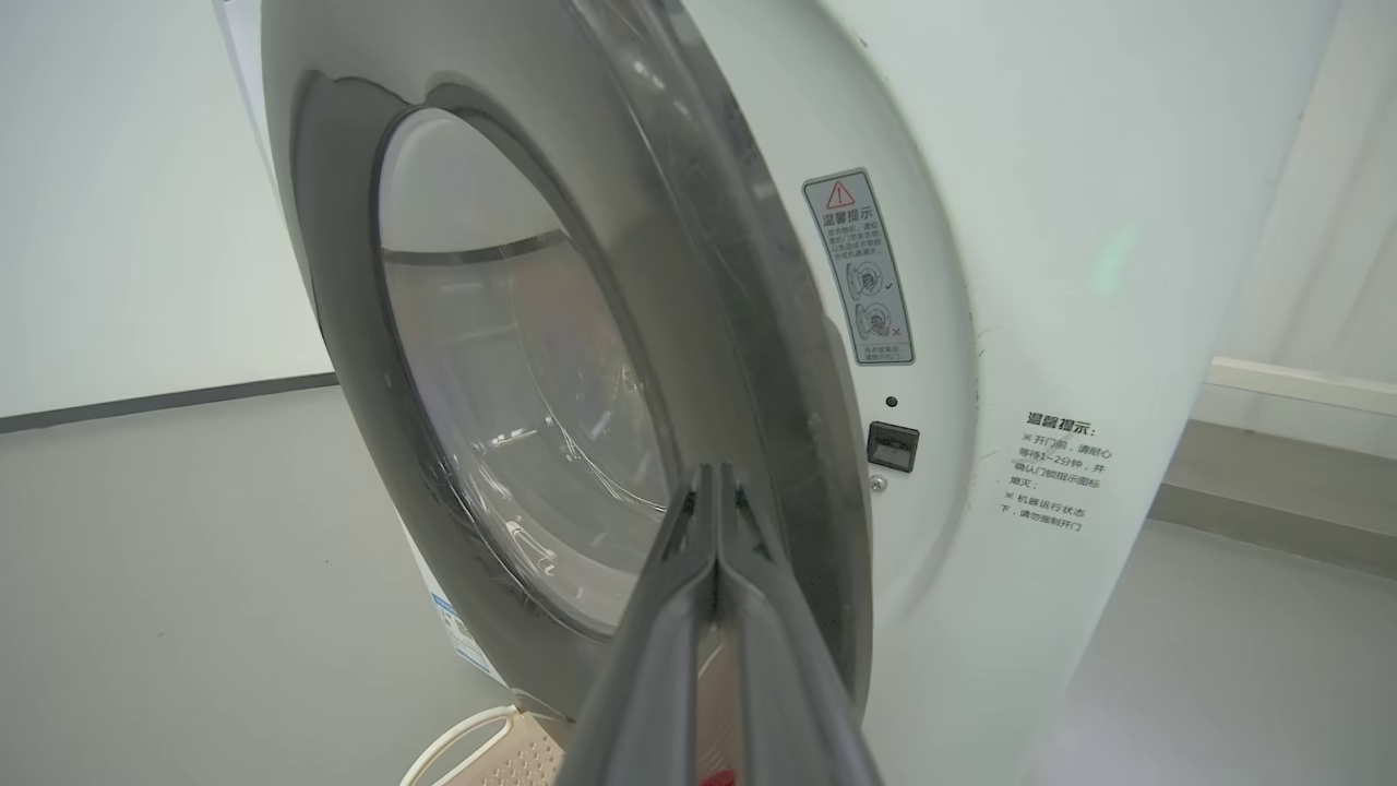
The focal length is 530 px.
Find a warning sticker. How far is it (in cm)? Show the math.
Position in the image: (842, 200)
Edge pixels: (833, 176), (891, 362)
Span in the image = √((891 − 833)² + (362 − 176)²) = 195 px
Real span ≈ 8.2 cm
Distance from the camera = focal length × real span ÷ span in the image = 530 × 8.2 ÷ 195 = 22.3 cm
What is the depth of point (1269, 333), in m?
0.773
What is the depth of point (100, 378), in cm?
117.7
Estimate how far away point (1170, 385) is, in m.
0.164
